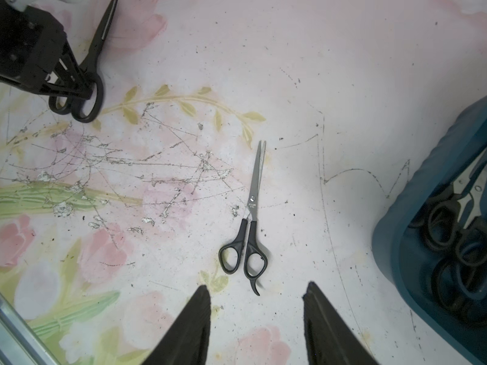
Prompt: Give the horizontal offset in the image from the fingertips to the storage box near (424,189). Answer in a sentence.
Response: Seen from the wrist camera, the storage box near (424,189) is offset from the fingertips by 14.3 cm right.

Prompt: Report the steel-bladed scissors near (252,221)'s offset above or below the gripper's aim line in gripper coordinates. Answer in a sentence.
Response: For the arm to point straight at the steel-bladed scissors near (252,221), its up/down shift in the gripper's frame is 6.3 cm down.

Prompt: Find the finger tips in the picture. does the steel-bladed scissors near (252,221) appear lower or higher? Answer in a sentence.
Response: The steel-bladed scissors near (252,221) is higher in the picture.

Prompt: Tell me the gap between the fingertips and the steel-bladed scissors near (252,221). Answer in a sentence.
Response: The gap from the gripper tips to the steel-bladed scissors near (252,221) is around 14.6 cm.

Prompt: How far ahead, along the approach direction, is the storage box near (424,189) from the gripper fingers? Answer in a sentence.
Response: The approach depth from the fingertips to the storage box near (424,189) is about 9.0 cm.

